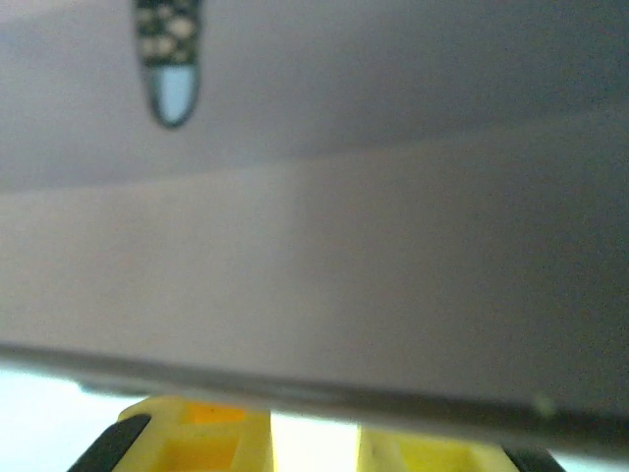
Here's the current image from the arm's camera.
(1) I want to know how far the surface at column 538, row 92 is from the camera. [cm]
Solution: 11.0 centimeters
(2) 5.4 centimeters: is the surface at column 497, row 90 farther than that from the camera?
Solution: yes
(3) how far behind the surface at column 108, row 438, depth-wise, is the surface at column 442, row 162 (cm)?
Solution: 4.9 centimeters
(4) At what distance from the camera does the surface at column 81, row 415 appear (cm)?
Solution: 15.1 centimeters
